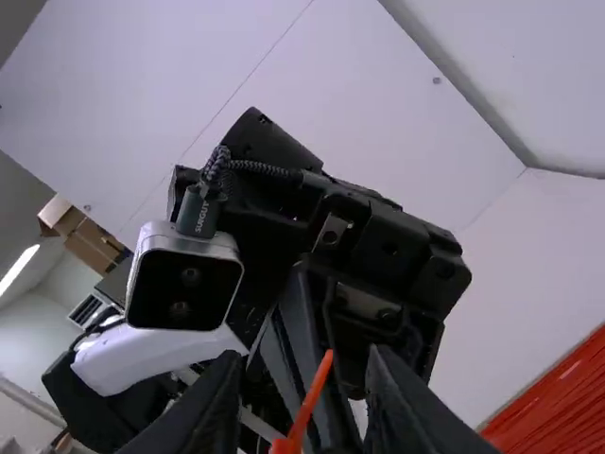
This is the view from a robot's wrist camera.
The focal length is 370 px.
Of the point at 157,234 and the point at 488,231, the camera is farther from the point at 488,231.
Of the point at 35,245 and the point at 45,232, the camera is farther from the point at 35,245.
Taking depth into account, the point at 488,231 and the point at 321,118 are 443 mm apart.
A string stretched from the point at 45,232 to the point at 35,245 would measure 1877 mm.
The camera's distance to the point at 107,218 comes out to 836 mm.
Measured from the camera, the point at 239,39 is 754 mm away.
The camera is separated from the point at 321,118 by 805 mm.
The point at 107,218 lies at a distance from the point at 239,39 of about 487 mm.
